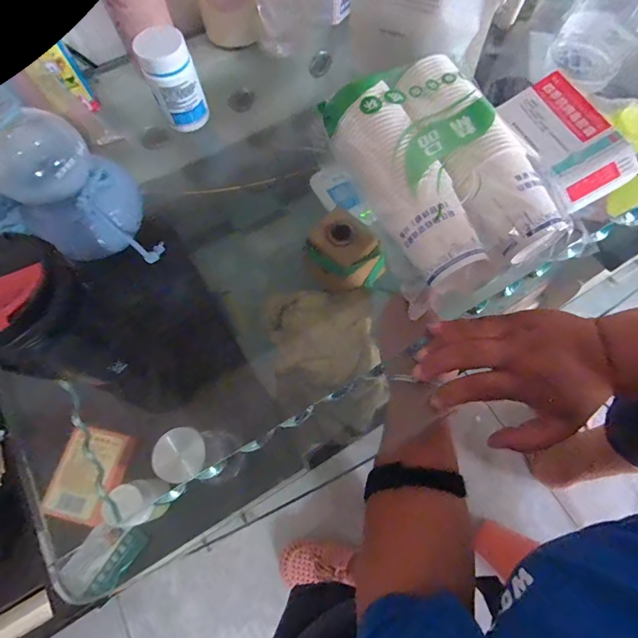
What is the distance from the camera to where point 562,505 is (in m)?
0.731

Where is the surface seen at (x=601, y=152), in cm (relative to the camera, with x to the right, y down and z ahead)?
(27.7, -16.3, 36.4)

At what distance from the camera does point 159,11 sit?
0.426 m

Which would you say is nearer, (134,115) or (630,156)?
(630,156)

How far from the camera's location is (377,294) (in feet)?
1.646

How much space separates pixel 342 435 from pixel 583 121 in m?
0.436

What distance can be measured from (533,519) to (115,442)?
29.17 inches

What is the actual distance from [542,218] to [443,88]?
159 millimetres

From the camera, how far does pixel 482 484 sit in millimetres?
740

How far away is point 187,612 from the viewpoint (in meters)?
0.676

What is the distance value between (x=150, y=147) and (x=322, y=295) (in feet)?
1.113

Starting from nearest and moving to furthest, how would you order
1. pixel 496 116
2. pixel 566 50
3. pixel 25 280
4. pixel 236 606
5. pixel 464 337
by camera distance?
pixel 25 280, pixel 464 337, pixel 496 116, pixel 566 50, pixel 236 606

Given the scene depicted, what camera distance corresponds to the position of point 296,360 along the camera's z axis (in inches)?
19.07

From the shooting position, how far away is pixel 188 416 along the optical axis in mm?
443

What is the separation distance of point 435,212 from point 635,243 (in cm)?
40.8

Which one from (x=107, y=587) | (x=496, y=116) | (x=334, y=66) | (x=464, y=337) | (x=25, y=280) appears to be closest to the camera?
(x=25, y=280)

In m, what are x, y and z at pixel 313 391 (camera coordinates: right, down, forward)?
(-0.007, 0.091, 0.464)

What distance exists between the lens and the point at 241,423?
0.453 metres

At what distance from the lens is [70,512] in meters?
0.393

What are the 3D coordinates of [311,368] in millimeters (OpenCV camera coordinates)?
(-9, 63, 474)

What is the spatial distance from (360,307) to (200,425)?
0.248 meters

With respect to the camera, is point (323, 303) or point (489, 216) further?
point (323, 303)

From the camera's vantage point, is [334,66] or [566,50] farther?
[334,66]
